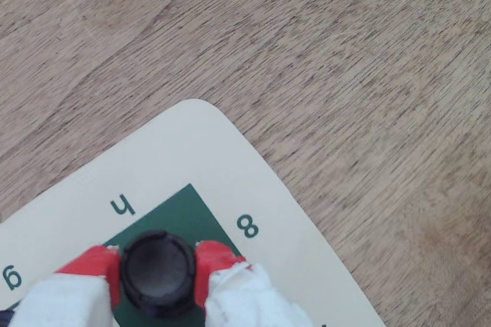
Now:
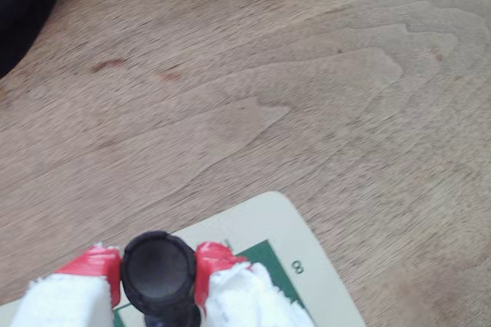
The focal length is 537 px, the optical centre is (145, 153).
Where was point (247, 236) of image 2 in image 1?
[158, 184]
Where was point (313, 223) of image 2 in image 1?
[266, 145]
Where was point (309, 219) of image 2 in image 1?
[257, 138]
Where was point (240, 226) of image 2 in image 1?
[144, 168]
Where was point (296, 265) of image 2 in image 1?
[244, 222]
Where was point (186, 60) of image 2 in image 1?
out of view
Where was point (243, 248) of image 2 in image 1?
[154, 203]
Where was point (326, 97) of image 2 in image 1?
out of view
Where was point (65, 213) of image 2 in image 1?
out of view
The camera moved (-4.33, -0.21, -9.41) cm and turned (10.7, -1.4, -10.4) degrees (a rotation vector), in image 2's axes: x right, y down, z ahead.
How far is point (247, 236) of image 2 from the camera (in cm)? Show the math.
Match in image 1: (158, 184)
Lens distortion: small
Without the rotation = (158, 184) rotated by (-10.7, 1.4, 10.4) degrees = (156, 290)
Shift in x = 156 − 247 = -91 px
Pixels from centre = 156 − 145 = 11 px
Depth = (focal length × move right − pixels from centre × move ahead) / shift = (537 × (-4.33) − 11 × (-9.41)) / (-91) = (-2325.21 − (-103.51)) / (-91) = -2221.7 / (-91) = 24.4 cm
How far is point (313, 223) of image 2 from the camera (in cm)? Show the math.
Match in image 1: (266, 145)
Lens distortion: too large to triangulate
Depth by eye ≈ 23.8 cm
